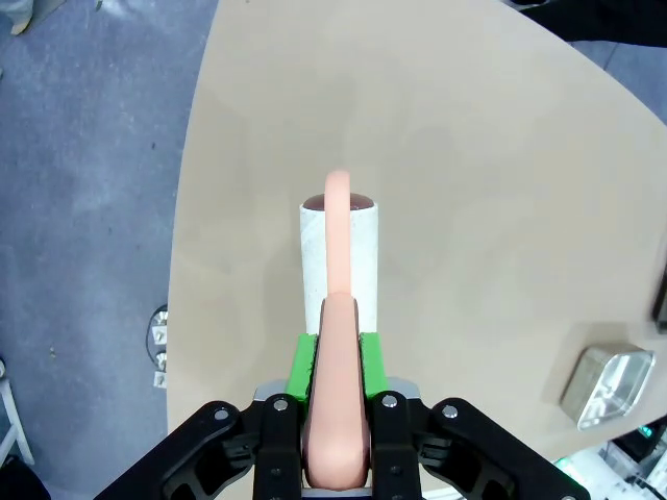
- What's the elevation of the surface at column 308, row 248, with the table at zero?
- 113 millimetres
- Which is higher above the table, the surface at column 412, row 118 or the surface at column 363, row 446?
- The surface at column 363, row 446
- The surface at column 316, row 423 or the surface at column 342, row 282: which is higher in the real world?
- The surface at column 316, row 423
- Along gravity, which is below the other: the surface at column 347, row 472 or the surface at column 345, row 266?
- The surface at column 345, row 266
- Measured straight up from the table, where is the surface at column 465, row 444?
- 238 millimetres
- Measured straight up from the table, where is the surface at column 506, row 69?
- 0 millimetres
